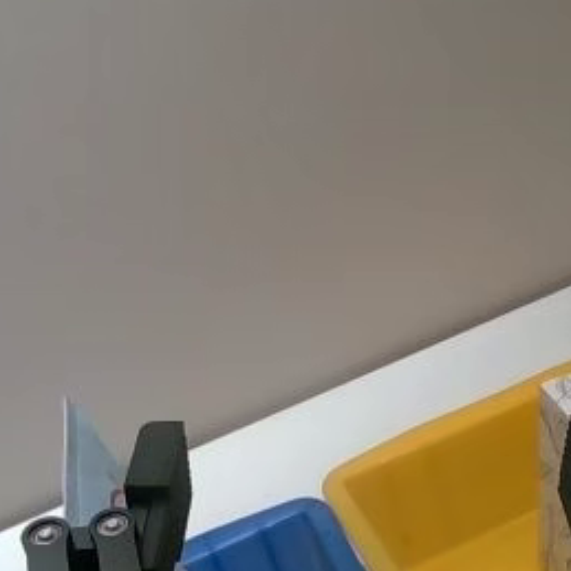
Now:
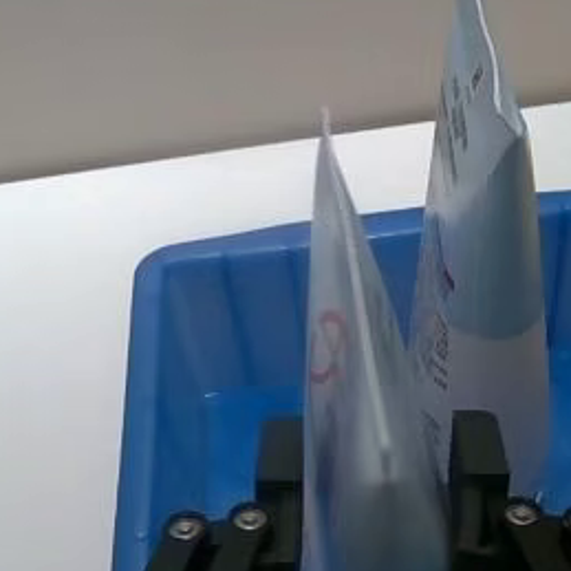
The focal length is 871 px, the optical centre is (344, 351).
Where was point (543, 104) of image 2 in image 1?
[283, 408]
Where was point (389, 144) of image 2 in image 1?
hidden
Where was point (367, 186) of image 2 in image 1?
hidden
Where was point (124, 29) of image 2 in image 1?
out of view
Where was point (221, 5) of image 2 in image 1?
out of view
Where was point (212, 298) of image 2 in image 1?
out of view
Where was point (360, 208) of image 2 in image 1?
hidden
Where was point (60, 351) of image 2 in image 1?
out of view
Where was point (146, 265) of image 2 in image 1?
out of view
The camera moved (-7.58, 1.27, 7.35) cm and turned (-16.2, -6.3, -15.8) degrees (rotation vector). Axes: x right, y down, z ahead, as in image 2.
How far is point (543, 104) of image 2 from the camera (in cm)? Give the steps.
Match in image 1: (283, 408)
Lens distortion: small
Without the rotation = (283, 408) rotated by (16.2, 6.3, 15.8) degrees = (399, 156)
Parallax in x = 399 - 543 = -144 px
Pixels from centre = 399 - 344 = 55 px
Depth = (focal length · move right - pixels from centre · move ahead) / parallax = (871 · (-7.58) - 55 · 7.35) / (-144) = (-6602.18 - 404.25) / (-144) = -7006.43 / (-144) = 48.7 cm
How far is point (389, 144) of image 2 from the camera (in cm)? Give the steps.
Match in image 1: hidden, so can't triangulate
Depth ≈ 46.2 cm
